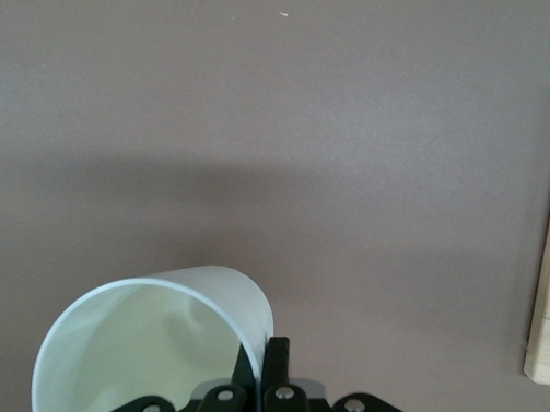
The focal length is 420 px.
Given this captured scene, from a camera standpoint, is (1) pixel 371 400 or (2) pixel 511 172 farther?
(2) pixel 511 172

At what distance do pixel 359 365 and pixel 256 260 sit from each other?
0.406 ft

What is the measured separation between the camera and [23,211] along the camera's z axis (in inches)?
14.09

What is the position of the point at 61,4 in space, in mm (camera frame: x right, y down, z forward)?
(-167, -158, 336)

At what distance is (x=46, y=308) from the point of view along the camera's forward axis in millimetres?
366

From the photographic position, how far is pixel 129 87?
340 mm

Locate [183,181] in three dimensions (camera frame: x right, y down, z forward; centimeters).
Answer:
(-7.4, -1.9, 34.5)

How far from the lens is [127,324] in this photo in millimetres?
196

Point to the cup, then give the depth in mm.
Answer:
(148, 340), 207 mm

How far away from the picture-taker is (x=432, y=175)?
1.082ft

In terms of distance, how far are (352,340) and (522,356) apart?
0.463 ft

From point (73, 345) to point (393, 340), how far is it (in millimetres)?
261

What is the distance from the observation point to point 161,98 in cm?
33.9

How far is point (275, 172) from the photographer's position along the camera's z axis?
1.112 feet

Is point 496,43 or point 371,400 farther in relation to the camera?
point 496,43

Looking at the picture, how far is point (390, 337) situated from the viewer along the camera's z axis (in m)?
0.347

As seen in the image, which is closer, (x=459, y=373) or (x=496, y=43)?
(x=496, y=43)

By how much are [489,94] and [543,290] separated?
160mm
